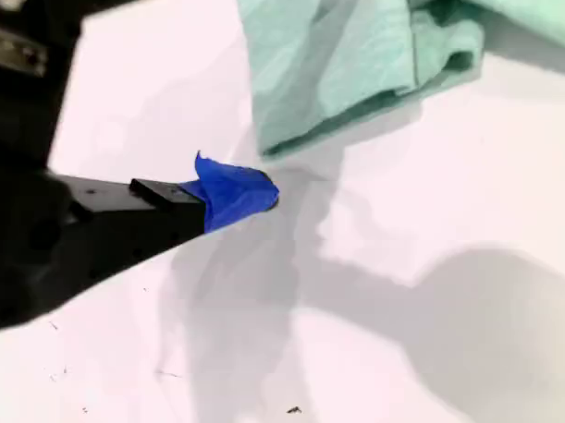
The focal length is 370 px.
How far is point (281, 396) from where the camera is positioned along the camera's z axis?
115 millimetres

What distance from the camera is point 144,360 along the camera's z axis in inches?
5.71

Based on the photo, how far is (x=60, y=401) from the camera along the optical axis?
16.9 centimetres

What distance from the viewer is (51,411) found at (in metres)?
0.171

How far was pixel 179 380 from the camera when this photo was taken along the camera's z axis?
0.445 ft

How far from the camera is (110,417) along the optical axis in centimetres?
15.3

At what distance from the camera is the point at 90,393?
0.160 meters
